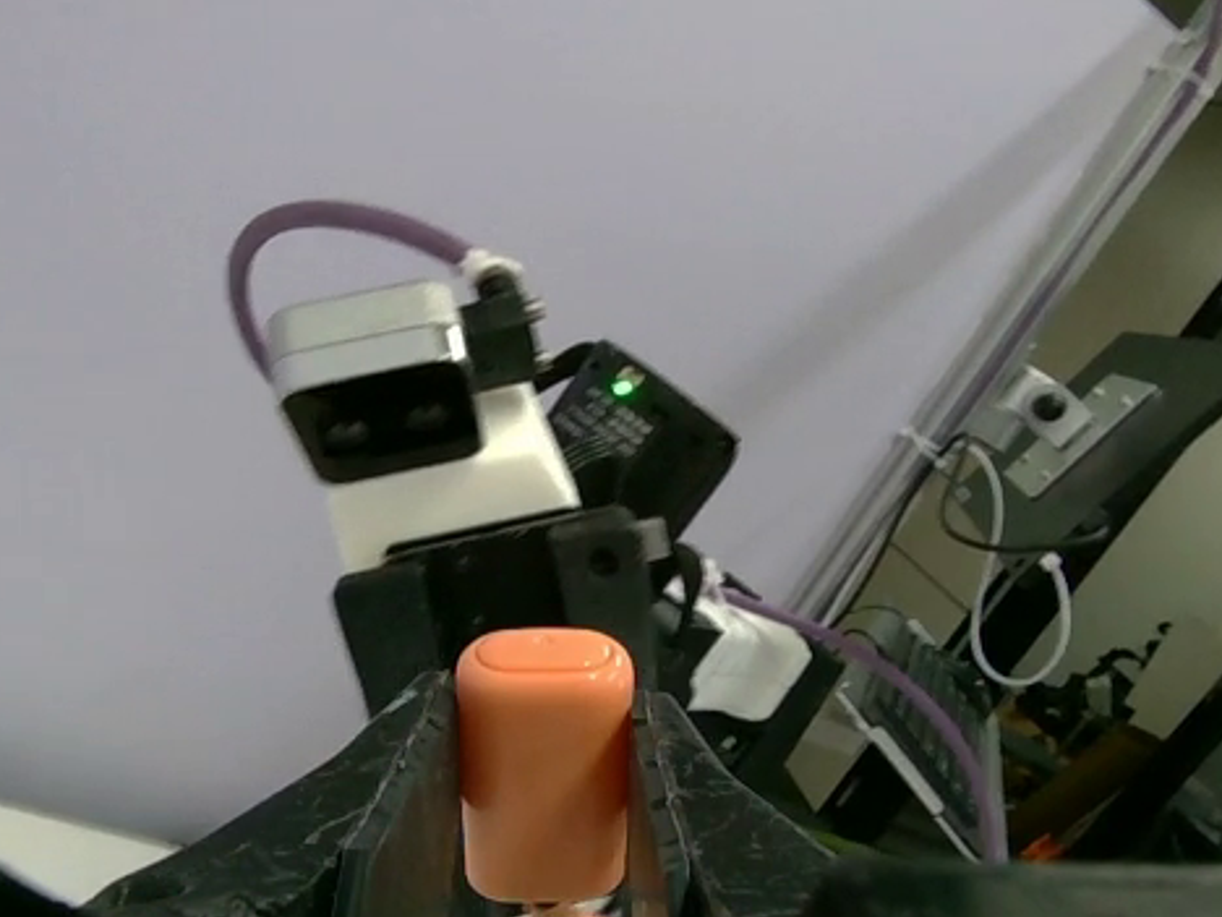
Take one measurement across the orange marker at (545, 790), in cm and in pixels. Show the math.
Physical size ≈ 3.9 cm
Opposite edges: (545, 628), (545, 902)
Size in pixels = 902 - 628 = 274 px
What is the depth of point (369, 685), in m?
0.236
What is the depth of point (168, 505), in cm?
71.7
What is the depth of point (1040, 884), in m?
0.034
